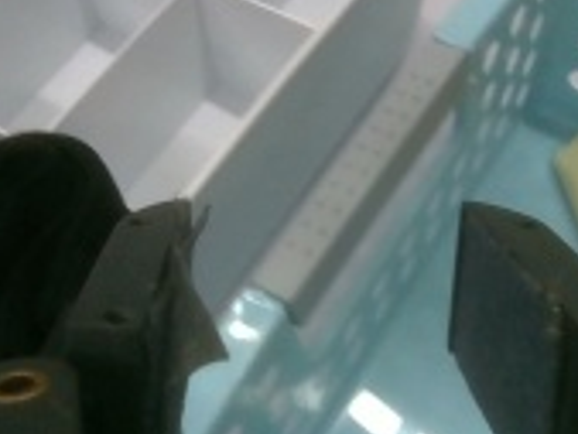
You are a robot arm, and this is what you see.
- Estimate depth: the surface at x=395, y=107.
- roughly 177mm
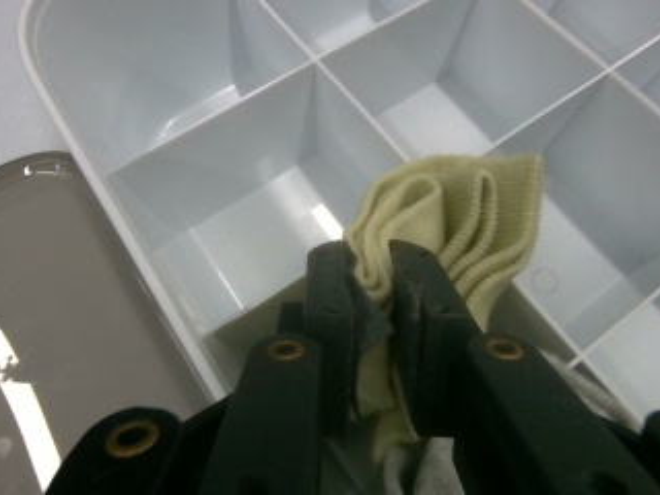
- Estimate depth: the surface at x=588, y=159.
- roughly 177mm
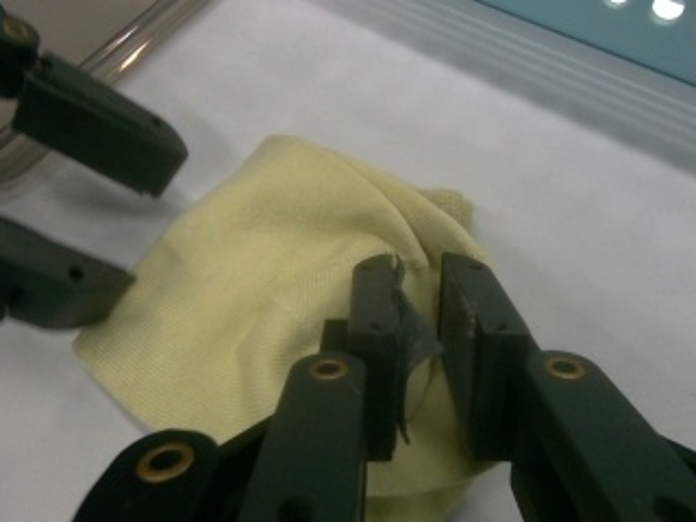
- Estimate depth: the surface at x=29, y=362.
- roughly 139mm
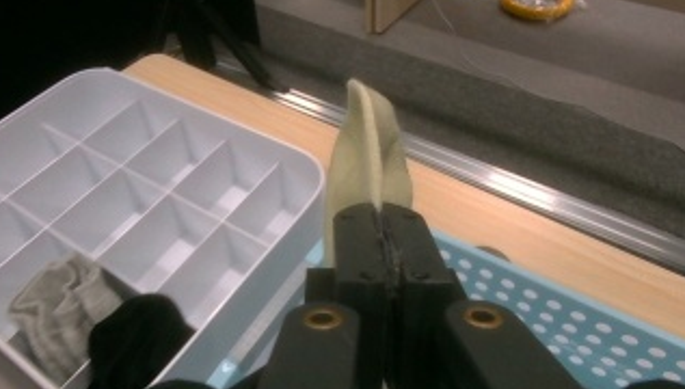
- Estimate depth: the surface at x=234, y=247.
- roughly 388mm
